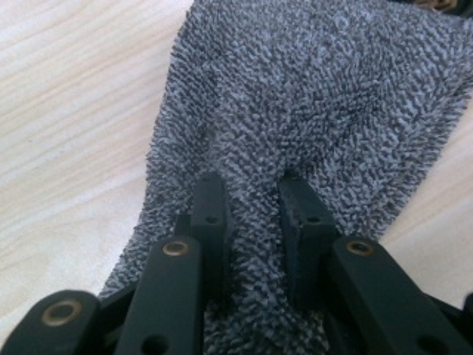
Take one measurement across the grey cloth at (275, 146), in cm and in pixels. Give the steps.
Physical size ≈ 9.1 cm
Endpoints: (165, 86), (397, 213)
Apparent size = √((397 - 165)² + (213 - 86)²) = 264 px
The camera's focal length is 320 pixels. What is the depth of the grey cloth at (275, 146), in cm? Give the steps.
Distance from the camera = focal length × physical size / apparent size = 320 × 9.1 / 264 = 11.0 cm
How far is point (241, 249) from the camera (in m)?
0.090
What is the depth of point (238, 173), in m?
0.100
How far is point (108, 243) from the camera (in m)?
0.134
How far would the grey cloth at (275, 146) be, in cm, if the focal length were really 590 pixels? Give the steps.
Distance from the camera = focal length × physical size / apparent size = 590 × 9.1 / 264 = 20.3 cm
